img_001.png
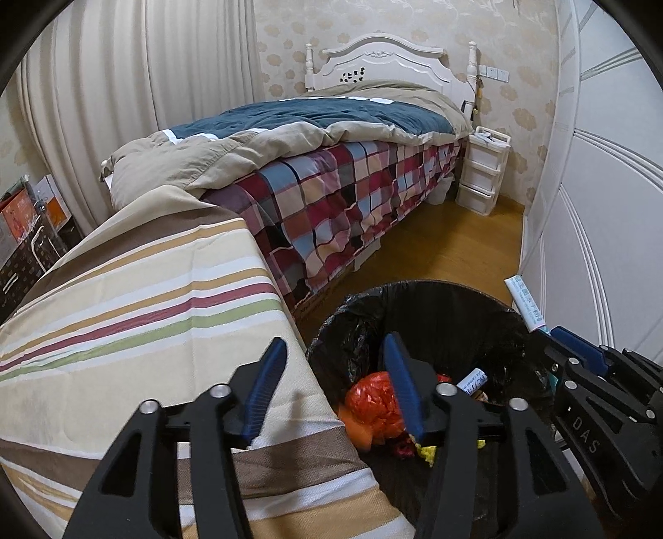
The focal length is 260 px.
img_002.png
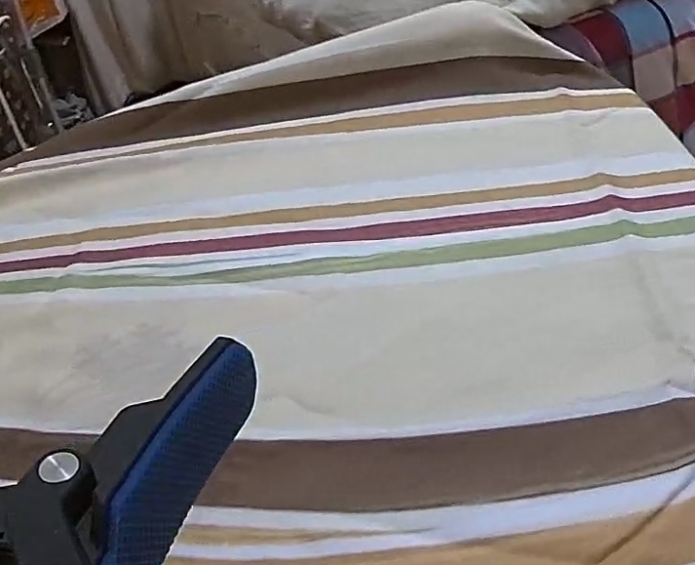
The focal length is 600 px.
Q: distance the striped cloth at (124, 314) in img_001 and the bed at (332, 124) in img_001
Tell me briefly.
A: 57.5 cm
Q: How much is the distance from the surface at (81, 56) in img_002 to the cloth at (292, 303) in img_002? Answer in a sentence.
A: It's about 182.0 cm.
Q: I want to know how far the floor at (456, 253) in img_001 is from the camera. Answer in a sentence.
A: I'd estimate 122.6 cm.
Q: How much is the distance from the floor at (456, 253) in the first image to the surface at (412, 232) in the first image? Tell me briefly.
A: Around 27.5 cm, point to point.
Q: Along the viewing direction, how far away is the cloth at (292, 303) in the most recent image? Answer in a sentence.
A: I'd say 27.9 cm.
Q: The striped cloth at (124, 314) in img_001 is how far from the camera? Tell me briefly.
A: 17.4 cm or so.
